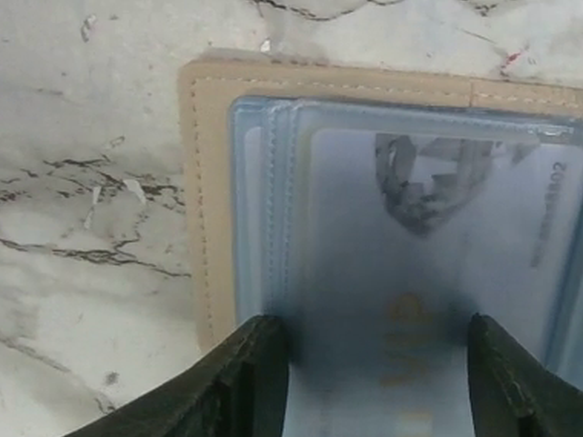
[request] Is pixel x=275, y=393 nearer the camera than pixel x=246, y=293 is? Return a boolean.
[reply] True
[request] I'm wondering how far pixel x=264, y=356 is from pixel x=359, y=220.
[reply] 35 mm
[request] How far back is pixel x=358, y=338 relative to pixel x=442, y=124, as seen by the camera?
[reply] 22 mm
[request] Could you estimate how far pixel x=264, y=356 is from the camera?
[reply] 124 mm
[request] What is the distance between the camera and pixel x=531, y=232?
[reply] 134 mm
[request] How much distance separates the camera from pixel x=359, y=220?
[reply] 139 mm
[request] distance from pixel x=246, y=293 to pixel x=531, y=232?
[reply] 67 mm
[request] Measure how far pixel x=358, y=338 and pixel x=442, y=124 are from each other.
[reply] 53 mm
